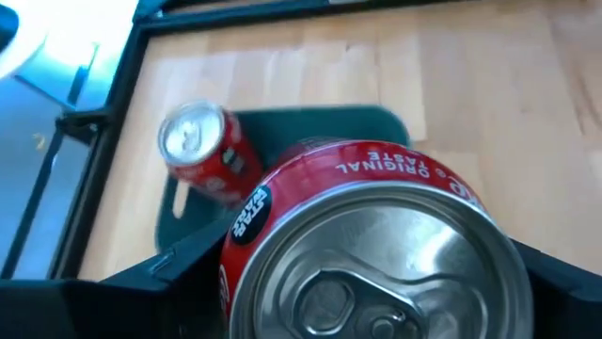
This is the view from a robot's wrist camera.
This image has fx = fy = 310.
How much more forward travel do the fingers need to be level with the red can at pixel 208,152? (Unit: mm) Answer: It's 116 millimetres.
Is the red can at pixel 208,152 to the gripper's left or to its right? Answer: Left, I think.
